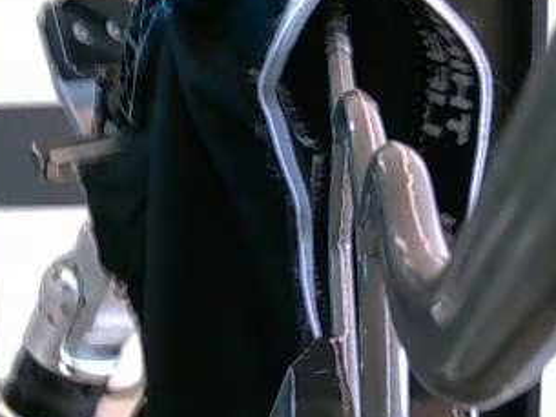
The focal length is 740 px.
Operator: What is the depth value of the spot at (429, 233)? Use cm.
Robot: Roughly 7.1 cm.
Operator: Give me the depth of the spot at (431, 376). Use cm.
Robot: Roughly 6.4 cm from the viewpoint.
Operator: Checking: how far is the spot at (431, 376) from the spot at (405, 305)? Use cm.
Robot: approx 0.7 cm
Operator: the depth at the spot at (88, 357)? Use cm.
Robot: Around 43.6 cm.
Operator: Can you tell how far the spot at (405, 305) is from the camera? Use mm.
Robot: The spot at (405, 305) sits about 68 mm away.
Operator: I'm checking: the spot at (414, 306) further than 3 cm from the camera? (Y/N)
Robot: Y
